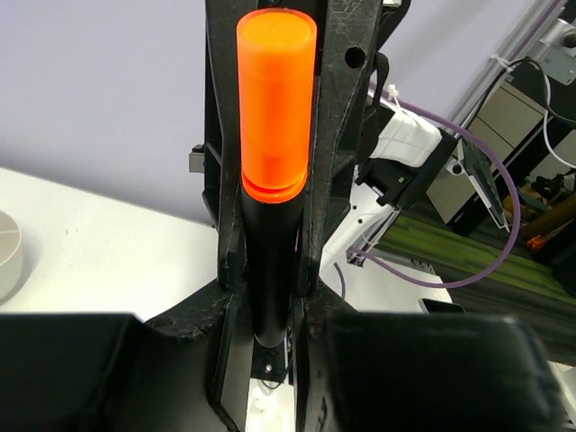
farther from viewpoint point (538, 316) vs point (174, 142): Point (538, 316)
camera range gap point (556, 220) over point (328, 87): 354.1 cm
point (160, 287) depth estimate: 63.6 cm
